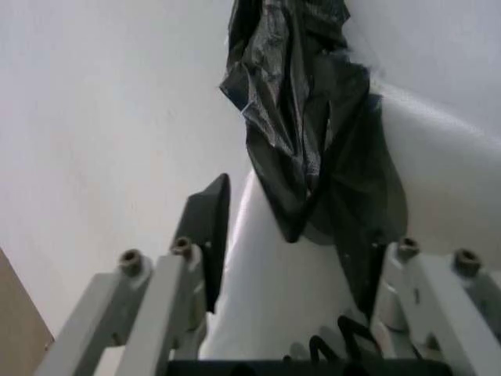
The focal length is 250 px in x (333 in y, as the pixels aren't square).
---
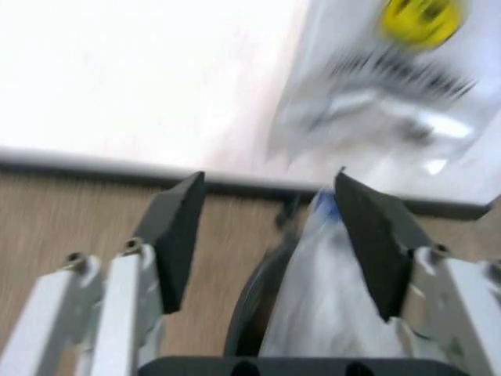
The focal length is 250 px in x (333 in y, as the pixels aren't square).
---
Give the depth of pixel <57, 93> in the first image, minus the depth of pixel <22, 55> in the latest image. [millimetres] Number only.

-52

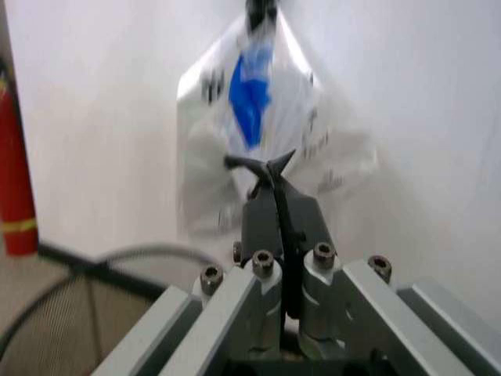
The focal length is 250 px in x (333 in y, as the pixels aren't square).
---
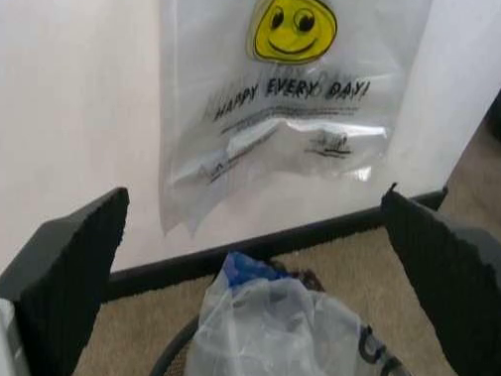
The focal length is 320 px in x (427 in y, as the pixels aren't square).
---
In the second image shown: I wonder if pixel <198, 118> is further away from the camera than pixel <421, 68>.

yes

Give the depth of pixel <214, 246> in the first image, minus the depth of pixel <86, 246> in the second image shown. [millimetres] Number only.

-362

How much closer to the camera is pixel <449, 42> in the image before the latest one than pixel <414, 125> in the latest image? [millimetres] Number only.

208

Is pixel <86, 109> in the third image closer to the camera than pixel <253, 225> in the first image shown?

no

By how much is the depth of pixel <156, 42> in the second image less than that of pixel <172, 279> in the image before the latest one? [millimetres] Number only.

350

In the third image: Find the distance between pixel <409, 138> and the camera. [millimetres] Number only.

444

